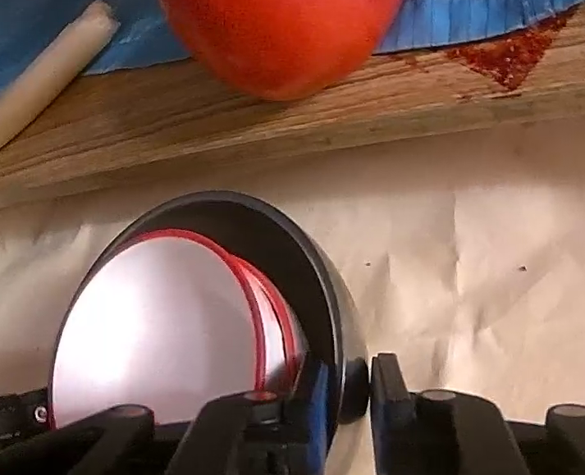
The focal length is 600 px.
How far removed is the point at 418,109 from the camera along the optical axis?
0.153 metres

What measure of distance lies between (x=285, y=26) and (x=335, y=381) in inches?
3.30

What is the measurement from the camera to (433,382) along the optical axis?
183mm

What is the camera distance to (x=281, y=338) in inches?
5.08

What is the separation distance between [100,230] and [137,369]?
15.9cm

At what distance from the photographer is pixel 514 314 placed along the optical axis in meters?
0.178

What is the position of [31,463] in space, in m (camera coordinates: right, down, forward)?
(-0.037, 0.032, 0.076)

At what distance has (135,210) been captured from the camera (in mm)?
280

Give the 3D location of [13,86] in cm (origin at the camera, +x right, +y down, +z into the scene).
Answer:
(-13.0, -6.8, 25.4)

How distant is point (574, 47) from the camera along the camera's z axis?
5.20 inches

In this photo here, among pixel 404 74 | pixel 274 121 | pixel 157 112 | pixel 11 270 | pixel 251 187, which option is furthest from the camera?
pixel 11 270

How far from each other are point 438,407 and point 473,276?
101mm

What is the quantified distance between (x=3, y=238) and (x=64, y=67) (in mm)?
155

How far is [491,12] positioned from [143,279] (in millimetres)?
115

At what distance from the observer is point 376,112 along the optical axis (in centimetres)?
16.0

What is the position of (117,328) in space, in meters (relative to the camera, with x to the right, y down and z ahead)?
(-0.046, 0.024, 0.153)

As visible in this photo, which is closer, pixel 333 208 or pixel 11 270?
pixel 333 208

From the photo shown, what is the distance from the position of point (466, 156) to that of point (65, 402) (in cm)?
14.8

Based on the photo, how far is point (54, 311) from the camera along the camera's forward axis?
0.990 ft

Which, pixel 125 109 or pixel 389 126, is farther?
pixel 125 109

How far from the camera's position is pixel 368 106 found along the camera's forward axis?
16.2 centimetres

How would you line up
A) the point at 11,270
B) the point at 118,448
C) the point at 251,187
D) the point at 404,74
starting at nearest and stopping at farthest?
1. the point at 118,448
2. the point at 404,74
3. the point at 251,187
4. the point at 11,270
